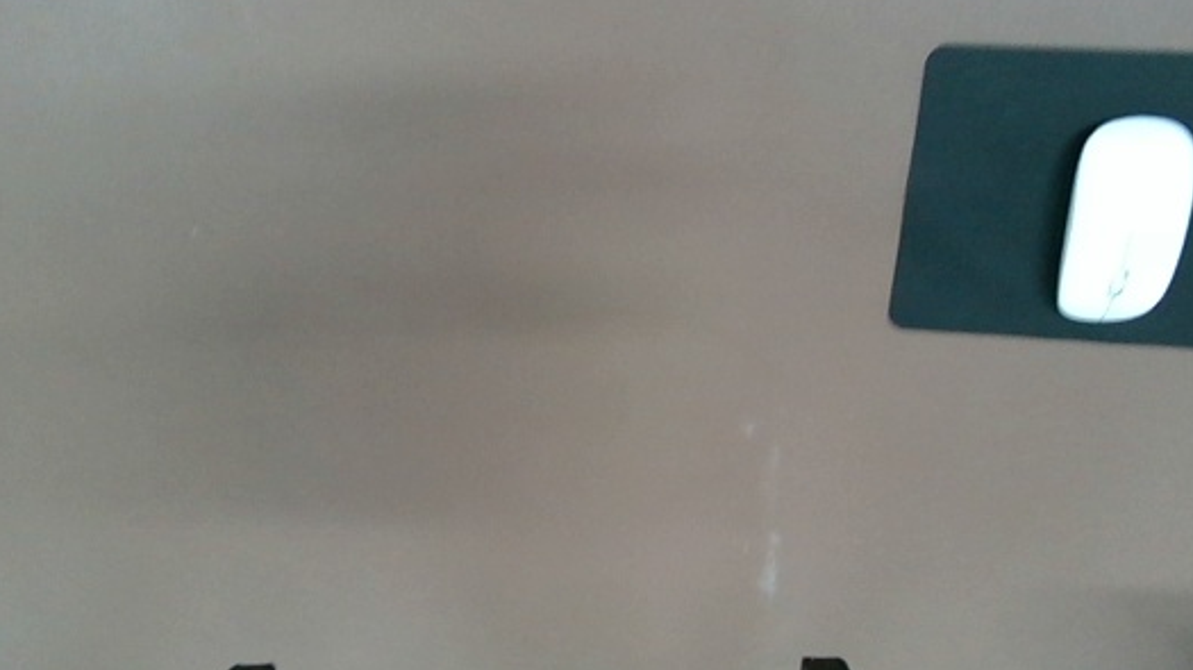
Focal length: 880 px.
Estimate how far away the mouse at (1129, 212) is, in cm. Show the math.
Physical size ≈ 11.3 cm
Edge pixels: (1110, 320), (1147, 117)
Size in the image = √((1147 - 1110)² + (320 - 117)²) = 206 px
Distance = focal length × physical size / size in the image = 880 × 11.3 / 206 = 48.3 cm
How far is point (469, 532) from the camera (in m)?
0.637
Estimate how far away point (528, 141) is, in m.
0.509
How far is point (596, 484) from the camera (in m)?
0.604
